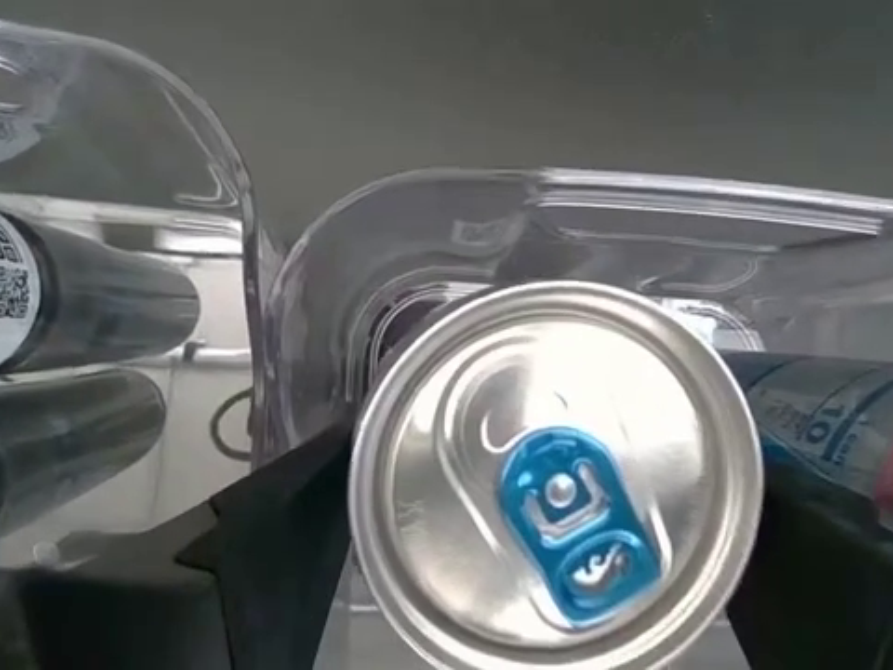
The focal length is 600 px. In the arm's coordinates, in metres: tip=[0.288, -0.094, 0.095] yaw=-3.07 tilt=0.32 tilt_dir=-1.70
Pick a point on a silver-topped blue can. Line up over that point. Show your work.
Silver-topped blue can: at (557, 492)
Going straight down, the gripper lands at: (517, 441)
Gap right in the image ≈ 0.000 m
Gap up in the image ≈ 0.001 m
Image right, in the arm's axes = (cos(yaw), sin(yaw)) = (cos(-3.07), sin(-3.07)) = (-0.997, -0.072)
Image up, in the arm's axes = (-sin(yaw), cos(yaw)) = (0.072, -0.997)
Move = gap right × image right + gap up × image up = 0.000 × (-0.997, -0.072) + 0.001 × (0.072, -0.997) = (0.000, -0.001) m
New position = tip + move = (0.288, -0.094) + (0.000, -0.001) = (0.288, -0.095) m
Distance to move = √(0.000² + (-0.001)²) = 0.001 m
Already lined up (within 0.02 m)? 0.001 < 0.02, so yes
